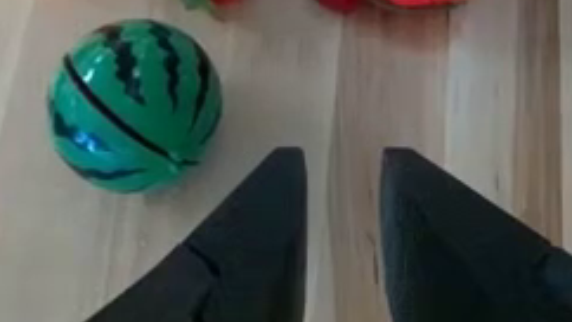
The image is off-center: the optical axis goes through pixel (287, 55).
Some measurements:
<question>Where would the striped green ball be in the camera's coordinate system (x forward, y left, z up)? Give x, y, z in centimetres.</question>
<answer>(25.1, 5.0, -1.3)</answer>
